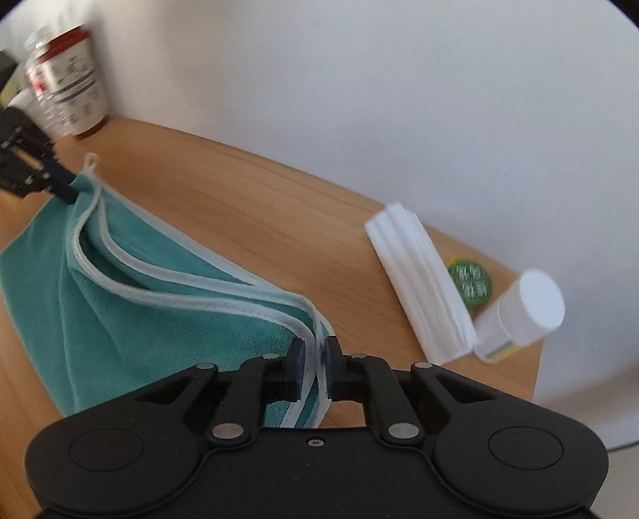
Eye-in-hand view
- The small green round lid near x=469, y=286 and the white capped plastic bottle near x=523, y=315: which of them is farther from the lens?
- The small green round lid.
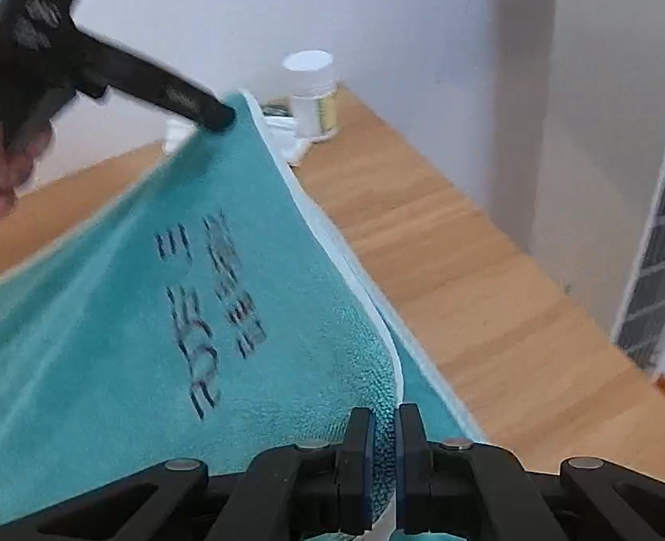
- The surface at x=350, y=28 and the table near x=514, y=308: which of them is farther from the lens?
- The surface at x=350, y=28.
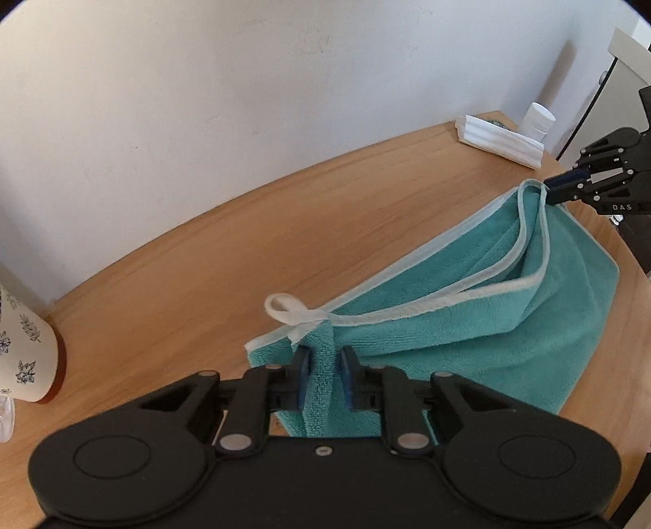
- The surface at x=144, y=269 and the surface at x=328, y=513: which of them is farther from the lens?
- The surface at x=144, y=269.
